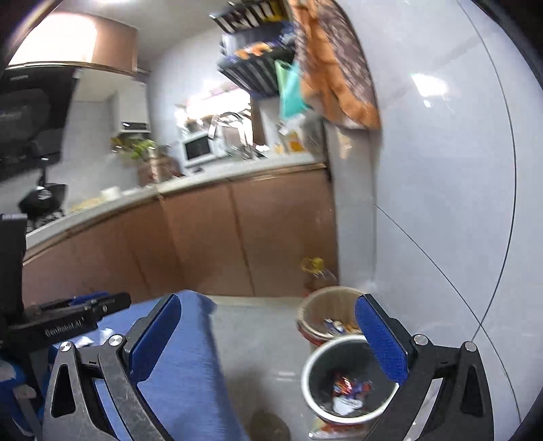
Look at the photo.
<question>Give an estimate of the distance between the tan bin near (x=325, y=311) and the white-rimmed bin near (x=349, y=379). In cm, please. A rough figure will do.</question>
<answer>34 cm.</answer>
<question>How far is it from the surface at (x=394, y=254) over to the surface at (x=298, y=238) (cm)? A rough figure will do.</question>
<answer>52 cm.</answer>
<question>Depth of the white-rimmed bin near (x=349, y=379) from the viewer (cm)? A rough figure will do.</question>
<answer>50 cm.</answer>
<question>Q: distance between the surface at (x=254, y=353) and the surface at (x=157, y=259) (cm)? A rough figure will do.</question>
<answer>71 cm.</answer>
